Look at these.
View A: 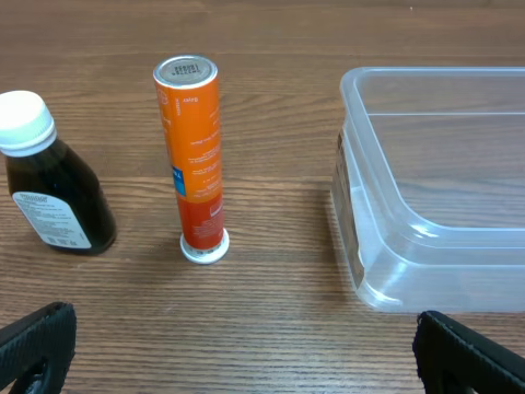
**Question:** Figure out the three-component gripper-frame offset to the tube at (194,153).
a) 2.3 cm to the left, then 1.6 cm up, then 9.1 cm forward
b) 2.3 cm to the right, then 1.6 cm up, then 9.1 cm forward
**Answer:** a) 2.3 cm to the left, then 1.6 cm up, then 9.1 cm forward

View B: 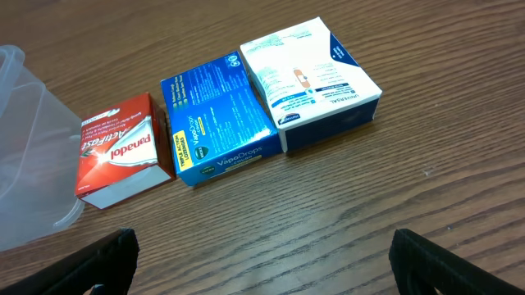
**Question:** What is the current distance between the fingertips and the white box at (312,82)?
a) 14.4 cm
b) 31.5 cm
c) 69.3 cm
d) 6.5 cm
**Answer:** a) 14.4 cm

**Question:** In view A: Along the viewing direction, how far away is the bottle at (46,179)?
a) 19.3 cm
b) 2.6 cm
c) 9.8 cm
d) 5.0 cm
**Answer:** a) 19.3 cm

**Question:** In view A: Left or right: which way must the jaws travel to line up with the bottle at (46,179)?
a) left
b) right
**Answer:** a) left

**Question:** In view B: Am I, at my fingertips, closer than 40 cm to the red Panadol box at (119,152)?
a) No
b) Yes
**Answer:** b) Yes

